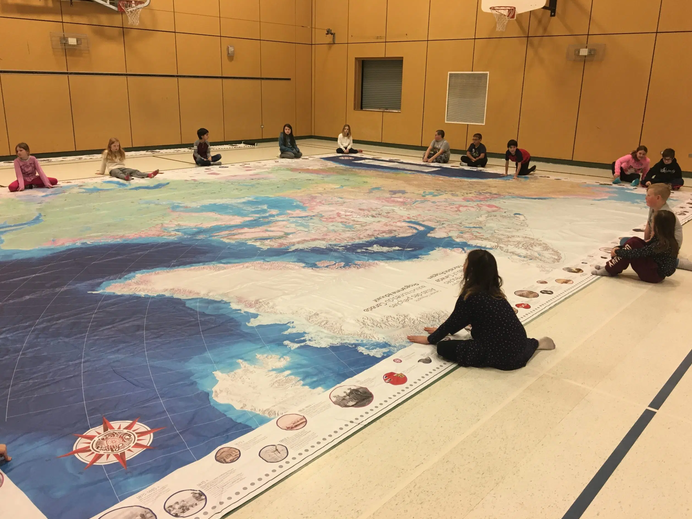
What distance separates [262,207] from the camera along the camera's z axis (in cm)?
683

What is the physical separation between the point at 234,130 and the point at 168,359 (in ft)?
38.3

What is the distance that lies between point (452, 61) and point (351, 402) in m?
11.5

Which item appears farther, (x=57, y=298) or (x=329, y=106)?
(x=329, y=106)

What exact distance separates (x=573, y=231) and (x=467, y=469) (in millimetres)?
4403

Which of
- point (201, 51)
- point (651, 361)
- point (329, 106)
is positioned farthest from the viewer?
point (329, 106)

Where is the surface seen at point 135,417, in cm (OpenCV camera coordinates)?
(-96, 72, 255)

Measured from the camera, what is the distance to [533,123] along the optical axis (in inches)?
460

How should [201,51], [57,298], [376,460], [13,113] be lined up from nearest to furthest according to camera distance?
[376,460]
[57,298]
[13,113]
[201,51]

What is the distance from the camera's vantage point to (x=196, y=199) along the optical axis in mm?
7291

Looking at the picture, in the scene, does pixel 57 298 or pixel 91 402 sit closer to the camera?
pixel 91 402

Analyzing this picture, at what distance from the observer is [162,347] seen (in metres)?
3.25

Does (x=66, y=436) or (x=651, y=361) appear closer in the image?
(x=66, y=436)

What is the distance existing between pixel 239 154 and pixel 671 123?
8.44m

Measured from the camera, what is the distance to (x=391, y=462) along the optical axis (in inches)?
89.7

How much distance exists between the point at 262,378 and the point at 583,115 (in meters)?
10.1

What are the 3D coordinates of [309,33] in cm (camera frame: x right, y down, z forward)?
(-99, -612, 1519)

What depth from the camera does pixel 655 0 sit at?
9916 millimetres

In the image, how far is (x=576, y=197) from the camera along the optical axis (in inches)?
315

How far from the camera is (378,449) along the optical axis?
2.37 meters

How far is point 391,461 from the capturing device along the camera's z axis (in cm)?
228

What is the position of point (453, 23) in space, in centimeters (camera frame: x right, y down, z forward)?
(239, -526, 1252)

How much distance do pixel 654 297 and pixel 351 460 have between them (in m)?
2.96
